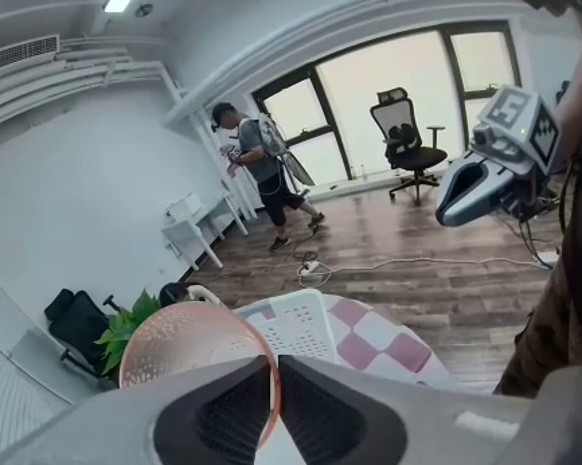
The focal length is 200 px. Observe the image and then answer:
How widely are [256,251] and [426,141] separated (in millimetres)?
2735

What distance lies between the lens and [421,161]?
5.966 ft

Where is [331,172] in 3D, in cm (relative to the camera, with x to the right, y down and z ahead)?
(63.7, -94.9, 318.0)

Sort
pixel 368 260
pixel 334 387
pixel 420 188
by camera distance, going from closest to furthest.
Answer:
pixel 334 387, pixel 368 260, pixel 420 188

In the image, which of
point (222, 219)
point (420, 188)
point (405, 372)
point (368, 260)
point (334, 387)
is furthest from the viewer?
point (222, 219)

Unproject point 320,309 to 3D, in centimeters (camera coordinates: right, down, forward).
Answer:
(5.1, 12.8, 32.3)

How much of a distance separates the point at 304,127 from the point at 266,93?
742 millimetres

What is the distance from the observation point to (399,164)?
6.477ft

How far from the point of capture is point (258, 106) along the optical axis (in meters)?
2.868

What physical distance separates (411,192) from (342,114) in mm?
1421

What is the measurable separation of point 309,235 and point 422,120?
2.174 meters

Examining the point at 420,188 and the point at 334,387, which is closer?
the point at 334,387

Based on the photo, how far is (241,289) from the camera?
196.0cm

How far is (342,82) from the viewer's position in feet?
7.980

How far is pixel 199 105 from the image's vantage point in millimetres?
2550

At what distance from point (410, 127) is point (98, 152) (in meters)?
3.571

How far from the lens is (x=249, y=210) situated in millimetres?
3510

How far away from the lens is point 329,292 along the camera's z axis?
1.518 metres

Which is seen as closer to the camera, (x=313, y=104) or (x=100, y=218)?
(x=100, y=218)

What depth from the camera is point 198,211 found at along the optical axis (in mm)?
2312

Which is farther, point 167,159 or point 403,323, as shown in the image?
point 167,159

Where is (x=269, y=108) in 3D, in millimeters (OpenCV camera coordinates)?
(-301, -1905, 2893)

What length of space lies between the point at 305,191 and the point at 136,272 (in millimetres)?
2721
